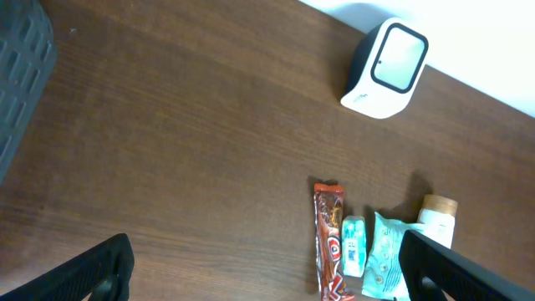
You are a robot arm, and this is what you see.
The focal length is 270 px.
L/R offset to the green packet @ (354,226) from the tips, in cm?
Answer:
12.3 centimetres to the right
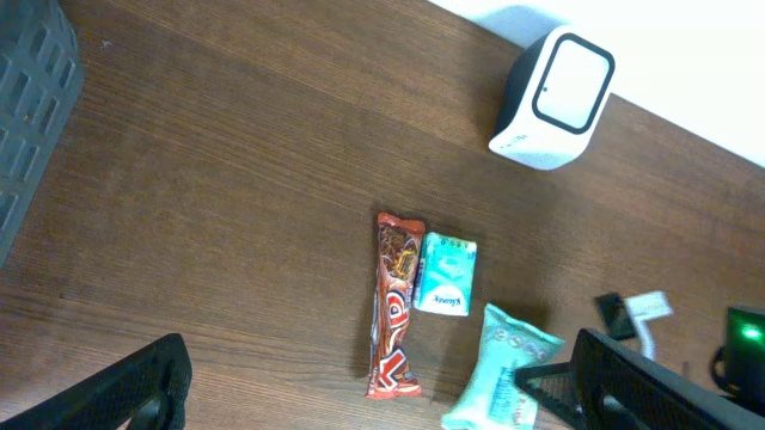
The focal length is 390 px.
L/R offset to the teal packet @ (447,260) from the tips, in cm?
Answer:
6.2 centimetres to the right
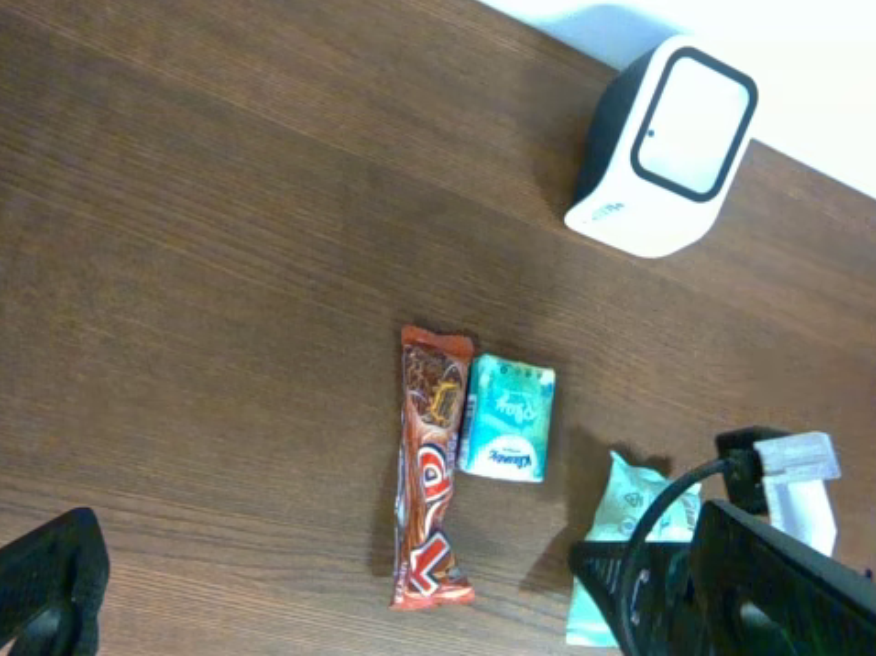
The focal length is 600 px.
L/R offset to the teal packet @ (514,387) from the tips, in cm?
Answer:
7.1 centimetres to the right
